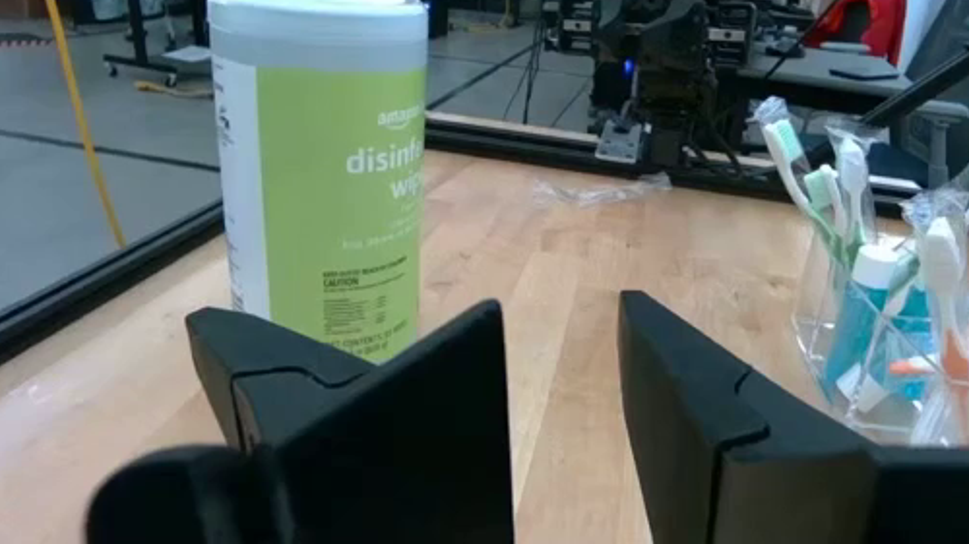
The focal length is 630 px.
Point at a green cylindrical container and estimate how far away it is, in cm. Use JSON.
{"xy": [318, 47], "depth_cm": 28.4}
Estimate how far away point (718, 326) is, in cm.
47.7
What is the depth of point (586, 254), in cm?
57.0
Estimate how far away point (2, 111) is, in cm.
359.0
